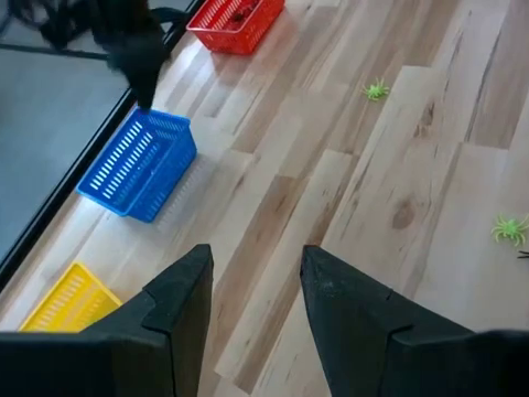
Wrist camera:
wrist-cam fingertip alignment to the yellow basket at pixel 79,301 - 19 cm to the left; 21 cm down.
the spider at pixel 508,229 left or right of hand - Right.
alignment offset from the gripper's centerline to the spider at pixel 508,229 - 24 cm to the right; 8 cm down.
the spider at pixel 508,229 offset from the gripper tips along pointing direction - 19 cm.
